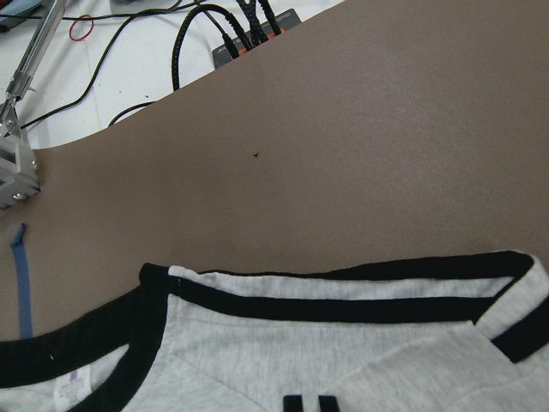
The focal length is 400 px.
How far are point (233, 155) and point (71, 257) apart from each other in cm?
13.1

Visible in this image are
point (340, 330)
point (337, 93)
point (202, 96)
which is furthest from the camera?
point (202, 96)

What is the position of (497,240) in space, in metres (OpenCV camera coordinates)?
(0.109, 0.018, 0.195)

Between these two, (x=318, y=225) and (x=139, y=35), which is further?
(x=139, y=35)

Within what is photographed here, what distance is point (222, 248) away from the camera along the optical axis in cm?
23.8

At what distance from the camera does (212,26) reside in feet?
1.449

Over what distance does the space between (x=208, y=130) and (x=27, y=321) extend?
0.576 feet

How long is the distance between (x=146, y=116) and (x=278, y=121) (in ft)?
0.340

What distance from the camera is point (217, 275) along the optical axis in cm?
22.1

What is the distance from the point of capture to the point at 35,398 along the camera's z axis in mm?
240

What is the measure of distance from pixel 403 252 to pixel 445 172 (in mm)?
50

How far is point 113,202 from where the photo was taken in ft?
0.901

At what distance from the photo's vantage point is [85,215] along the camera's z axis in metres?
0.278

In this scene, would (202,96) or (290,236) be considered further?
(202,96)

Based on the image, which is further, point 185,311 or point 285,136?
point 285,136

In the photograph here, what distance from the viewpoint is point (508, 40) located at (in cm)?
22.8

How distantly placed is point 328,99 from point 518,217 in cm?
12.5

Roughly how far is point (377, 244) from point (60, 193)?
227 mm

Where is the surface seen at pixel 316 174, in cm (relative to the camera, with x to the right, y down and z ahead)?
(2.4, -1.8, 23.6)

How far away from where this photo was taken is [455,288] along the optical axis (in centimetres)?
18.9

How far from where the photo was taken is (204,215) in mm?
250

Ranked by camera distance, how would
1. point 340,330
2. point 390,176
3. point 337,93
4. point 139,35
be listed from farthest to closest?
point 139,35 > point 337,93 > point 390,176 > point 340,330

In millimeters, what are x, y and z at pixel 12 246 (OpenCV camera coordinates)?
(-192, 31, 288)
